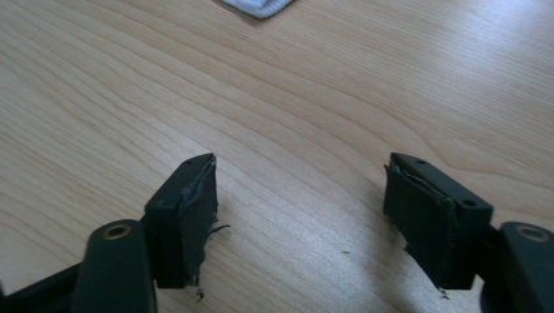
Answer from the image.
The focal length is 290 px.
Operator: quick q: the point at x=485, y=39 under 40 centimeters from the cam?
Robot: Yes
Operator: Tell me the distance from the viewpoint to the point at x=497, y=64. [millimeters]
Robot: Approx. 143 millimeters
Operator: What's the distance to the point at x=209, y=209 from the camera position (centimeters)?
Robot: Approx. 8.4 centimeters
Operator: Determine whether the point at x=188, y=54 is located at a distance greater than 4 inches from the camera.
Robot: Yes
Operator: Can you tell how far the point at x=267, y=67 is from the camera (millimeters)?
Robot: Approx. 146 millimeters
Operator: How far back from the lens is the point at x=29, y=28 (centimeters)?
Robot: Approx. 16.8 centimeters
